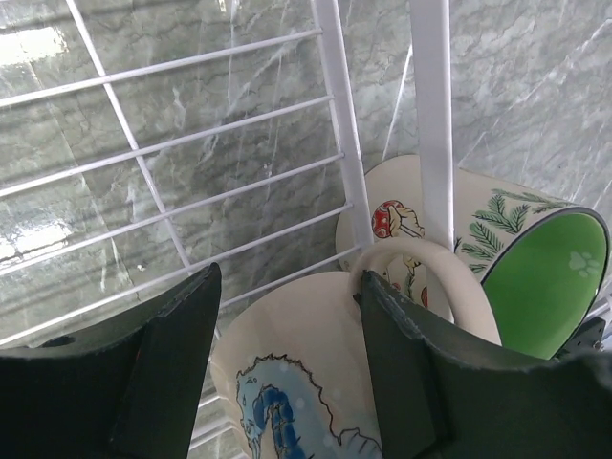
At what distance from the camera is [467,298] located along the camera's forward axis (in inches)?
4.46

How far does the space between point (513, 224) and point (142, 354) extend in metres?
0.145

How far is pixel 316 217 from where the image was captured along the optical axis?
237 mm

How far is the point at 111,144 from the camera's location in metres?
0.173

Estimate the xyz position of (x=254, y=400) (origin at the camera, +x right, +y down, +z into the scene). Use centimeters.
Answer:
(-1.9, 6.4, 14.2)

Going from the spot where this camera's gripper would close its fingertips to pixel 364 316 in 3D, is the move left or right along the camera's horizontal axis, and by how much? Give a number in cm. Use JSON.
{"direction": "right", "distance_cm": 2.8}

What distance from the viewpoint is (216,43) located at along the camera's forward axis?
176 mm

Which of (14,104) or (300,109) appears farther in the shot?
(300,109)

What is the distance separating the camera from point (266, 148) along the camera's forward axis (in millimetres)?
206

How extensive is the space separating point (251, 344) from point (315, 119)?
0.127 metres

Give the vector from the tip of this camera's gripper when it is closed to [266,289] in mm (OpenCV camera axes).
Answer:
(-19, 19, 91)

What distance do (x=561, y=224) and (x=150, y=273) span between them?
0.215m

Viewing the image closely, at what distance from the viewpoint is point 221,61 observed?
18.0 centimetres

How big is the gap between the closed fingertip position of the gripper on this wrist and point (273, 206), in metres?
0.079

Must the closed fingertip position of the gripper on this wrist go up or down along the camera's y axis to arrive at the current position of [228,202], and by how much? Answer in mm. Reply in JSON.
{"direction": "up", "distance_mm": 34}

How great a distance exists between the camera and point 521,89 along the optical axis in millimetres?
270

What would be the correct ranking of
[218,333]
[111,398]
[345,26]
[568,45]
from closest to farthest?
[111,398] → [345,26] → [218,333] → [568,45]

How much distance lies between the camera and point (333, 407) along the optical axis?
0.415 ft

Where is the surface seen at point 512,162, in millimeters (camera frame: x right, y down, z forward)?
(165, -56, 295)

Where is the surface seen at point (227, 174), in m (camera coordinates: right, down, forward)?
(-0.042, -0.031, 0.202)

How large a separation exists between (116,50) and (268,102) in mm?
73

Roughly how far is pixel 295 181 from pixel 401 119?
7.9 centimetres

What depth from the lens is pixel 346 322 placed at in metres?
0.146

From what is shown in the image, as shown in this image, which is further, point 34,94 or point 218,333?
point 218,333

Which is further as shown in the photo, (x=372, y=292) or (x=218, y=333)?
(x=218, y=333)

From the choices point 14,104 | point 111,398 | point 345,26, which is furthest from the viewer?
point 345,26

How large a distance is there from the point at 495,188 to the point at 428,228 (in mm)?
68
